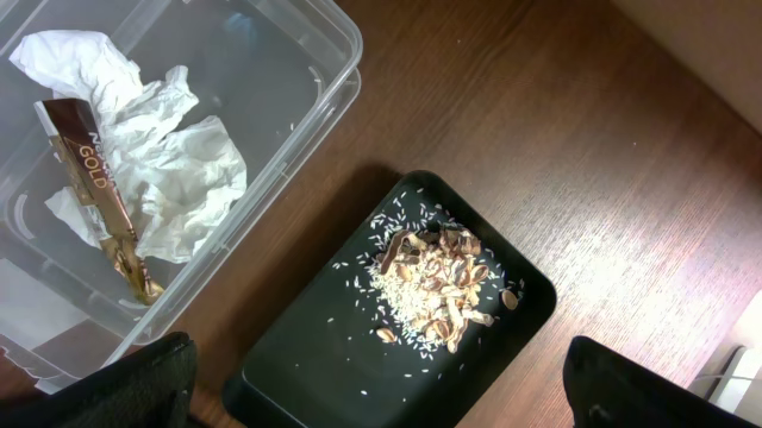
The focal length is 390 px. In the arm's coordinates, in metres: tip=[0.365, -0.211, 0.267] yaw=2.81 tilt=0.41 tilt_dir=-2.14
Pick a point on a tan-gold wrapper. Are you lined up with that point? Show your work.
Tan-gold wrapper: at (67, 119)
Spot straight below the gripper: (349, 241)
Gap right in the image ≈ -0.207 m
Gap up in the image ≈ 0.096 m
Image right, in the arm's axes = (cos(yaw), sin(yaw)) = (cos(2.81), sin(2.81)) = (-0.946, 0.326)
Image up, in the arm's axes = (-sin(yaw), cos(yaw)) = (-0.326, -0.946)
Move = gap right × image right + gap up × image up = -0.207 × (-0.946, 0.326) + 0.096 × (-0.326, -0.946) = (0.165, -0.158) m
New position = tip + move = (0.365, -0.211) + (0.165, -0.158) = (0.530, -0.369) m
Distance to move = √(0.165² + (-0.158)²) = 0.228 m
Lined up (within 0.02 m)? 0.228 ≥ 0.02, so no
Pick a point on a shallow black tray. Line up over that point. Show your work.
Shallow black tray: at (318, 360)
Spot straight below the gripper: (349, 241)
Gap right in the image ≈ -0.030 m
Gap up in the image ≈ -0.116 m
Image right, in the arm's axes = (cos(yaw), sin(yaw)) = (cos(2.81), sin(2.81)) = (-0.946, 0.326)
Image up, in the arm's axes = (-sin(yaw), cos(yaw)) = (-0.326, -0.946)
Move = gap right × image right + gap up × image up = -0.030 × (-0.946, 0.326) + (-0.116) × (-0.326, -0.946) = (0.066, 0.100) m
New position = tip + move = (0.365, -0.211) + (0.066, 0.100) = (0.431, -0.111) m
Distance to move = √(0.066² + 0.100²) = 0.120 m
Already lined up (within 0.02 m)? 0.120 ≥ 0.02, so no
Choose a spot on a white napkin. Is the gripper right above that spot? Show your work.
White napkin: at (179, 170)
Spot straight below the gripper: (349, 241)
Gap right in the image ≈ -0.144 m
Gap up in the image ≈ 0.062 m
Image right, in the arm's axes = (cos(yaw), sin(yaw)) = (cos(2.81), sin(2.81)) = (-0.946, 0.326)
Image up, in the arm's axes = (-sin(yaw), cos(yaw)) = (-0.326, -0.946)
Move = gap right × image right + gap up × image up = -0.144 × (-0.946, 0.326) + 0.062 × (-0.326, -0.946) = (0.116, -0.106) m
New position = tip + move = (0.365, -0.211) + (0.116, -0.106) = (0.481, -0.317) m
Distance to move = √(0.116² + (-0.106)²) = 0.157 m
Lined up (within 0.02 m)? 0.157 ≥ 0.02, so no
